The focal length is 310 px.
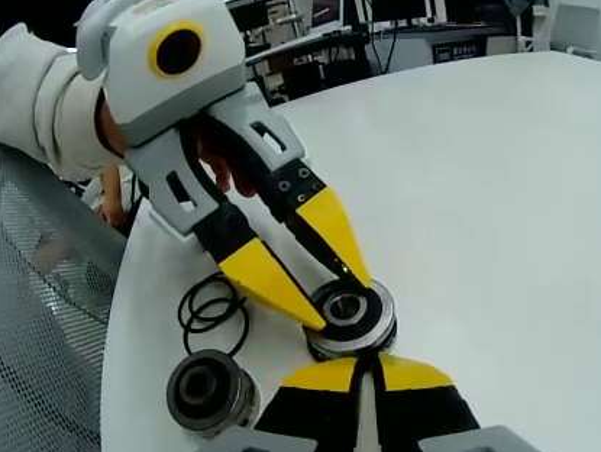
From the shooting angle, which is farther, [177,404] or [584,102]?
[584,102]

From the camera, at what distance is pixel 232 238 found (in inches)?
4.93

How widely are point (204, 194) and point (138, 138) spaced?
49 millimetres

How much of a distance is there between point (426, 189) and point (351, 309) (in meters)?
0.127

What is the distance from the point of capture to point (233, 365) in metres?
0.120

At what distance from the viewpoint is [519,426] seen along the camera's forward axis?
7.3 cm

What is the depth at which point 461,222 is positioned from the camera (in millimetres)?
170

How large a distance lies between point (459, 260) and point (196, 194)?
138 millimetres

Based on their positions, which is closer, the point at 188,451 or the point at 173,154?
the point at 188,451

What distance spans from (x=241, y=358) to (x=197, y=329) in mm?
37

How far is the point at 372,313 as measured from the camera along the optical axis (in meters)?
0.119

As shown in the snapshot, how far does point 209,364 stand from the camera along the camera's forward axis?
0.122m

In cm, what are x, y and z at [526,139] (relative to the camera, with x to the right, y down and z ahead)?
(21.3, -8.2, 22.6)

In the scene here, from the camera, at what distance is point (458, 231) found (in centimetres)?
16.6

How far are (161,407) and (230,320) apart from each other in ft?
0.218

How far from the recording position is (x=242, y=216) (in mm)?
131

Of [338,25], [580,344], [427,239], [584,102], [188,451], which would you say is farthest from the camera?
[338,25]

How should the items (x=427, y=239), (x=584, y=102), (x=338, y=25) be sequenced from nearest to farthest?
(x=427, y=239), (x=584, y=102), (x=338, y=25)

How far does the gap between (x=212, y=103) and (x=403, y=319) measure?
0.148 m

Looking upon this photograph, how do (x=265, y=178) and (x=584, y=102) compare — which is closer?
(x=265, y=178)

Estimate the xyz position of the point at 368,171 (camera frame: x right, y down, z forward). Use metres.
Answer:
(0.057, -0.046, 0.254)

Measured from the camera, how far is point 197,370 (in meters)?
0.120

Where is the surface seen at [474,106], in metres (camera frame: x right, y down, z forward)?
(0.217, -0.153, 0.323)
